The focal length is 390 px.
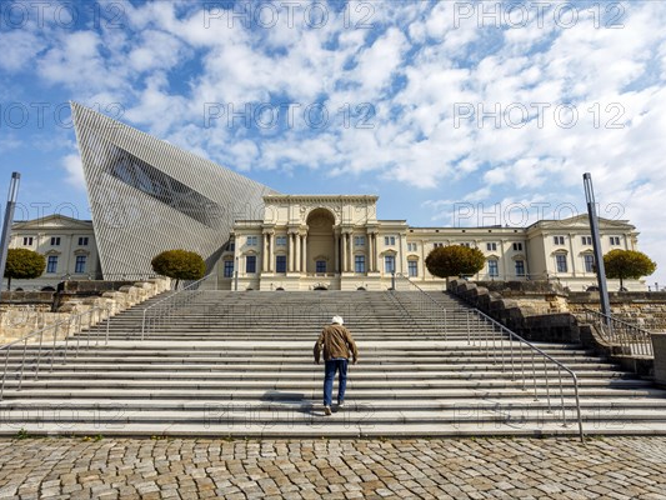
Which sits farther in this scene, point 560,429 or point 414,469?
point 560,429

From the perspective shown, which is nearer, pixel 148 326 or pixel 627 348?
pixel 627 348

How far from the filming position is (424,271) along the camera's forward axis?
169 ft

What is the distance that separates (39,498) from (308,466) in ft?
7.97

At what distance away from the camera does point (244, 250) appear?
46687 millimetres

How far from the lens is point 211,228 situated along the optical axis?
4823 cm

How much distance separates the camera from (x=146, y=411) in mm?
5746

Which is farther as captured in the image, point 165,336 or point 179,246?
point 179,246

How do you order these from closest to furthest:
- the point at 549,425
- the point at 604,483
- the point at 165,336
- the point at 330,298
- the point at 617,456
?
1. the point at 604,483
2. the point at 617,456
3. the point at 549,425
4. the point at 165,336
5. the point at 330,298

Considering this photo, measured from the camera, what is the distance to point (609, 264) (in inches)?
1438

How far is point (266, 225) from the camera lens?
46114 millimetres

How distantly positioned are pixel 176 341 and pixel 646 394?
985 cm

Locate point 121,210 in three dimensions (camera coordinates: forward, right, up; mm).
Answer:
(40973, -22474, 4167)

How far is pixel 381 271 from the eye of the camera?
153 feet

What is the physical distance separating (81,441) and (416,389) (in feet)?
16.1

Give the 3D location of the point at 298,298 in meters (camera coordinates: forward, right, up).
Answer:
(18.81, -1.71, -2.34)

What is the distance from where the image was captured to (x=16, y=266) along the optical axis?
3279 cm

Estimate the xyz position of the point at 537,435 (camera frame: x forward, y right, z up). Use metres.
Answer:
(5.14, 2.68, -2.43)

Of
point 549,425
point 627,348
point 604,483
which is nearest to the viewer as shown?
point 604,483

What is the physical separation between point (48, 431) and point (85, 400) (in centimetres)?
114

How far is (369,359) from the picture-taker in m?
7.87

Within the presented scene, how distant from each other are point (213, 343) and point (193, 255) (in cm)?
2724

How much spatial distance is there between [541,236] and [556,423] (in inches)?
2009
